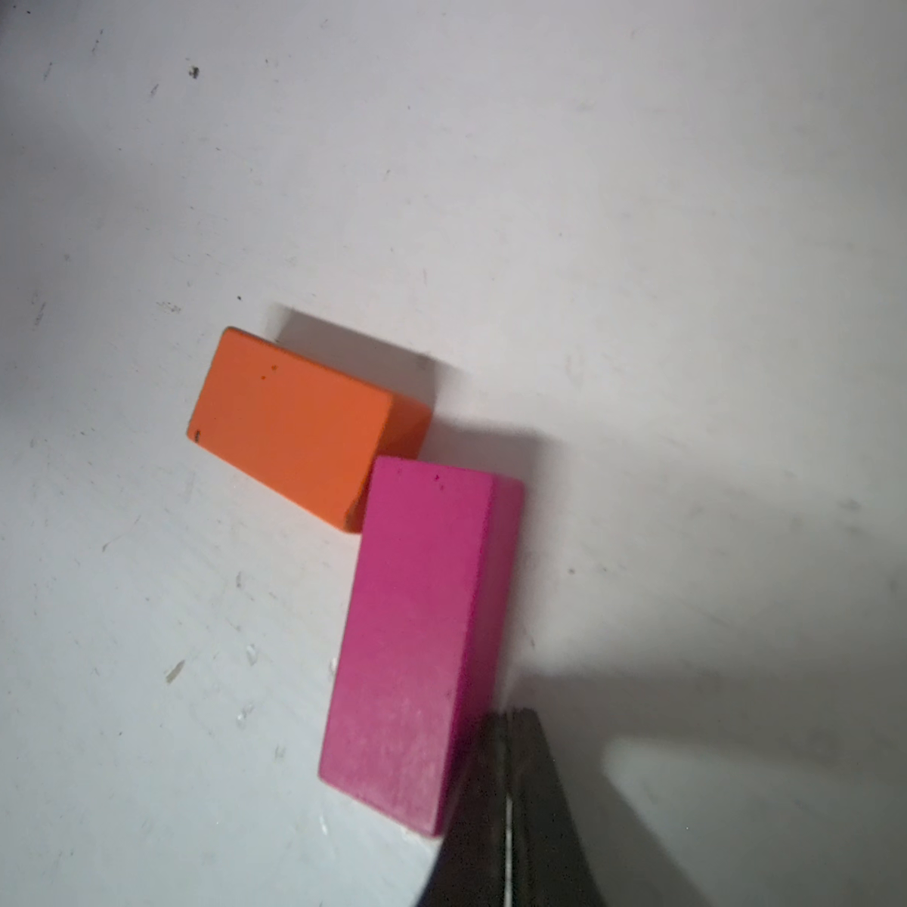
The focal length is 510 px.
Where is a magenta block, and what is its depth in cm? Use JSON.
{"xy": [439, 530], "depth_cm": 9.6}
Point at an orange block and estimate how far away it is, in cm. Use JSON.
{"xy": [298, 423], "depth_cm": 11.4}
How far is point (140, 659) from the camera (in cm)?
14.4
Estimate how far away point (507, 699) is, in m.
0.102
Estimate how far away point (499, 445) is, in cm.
10.8
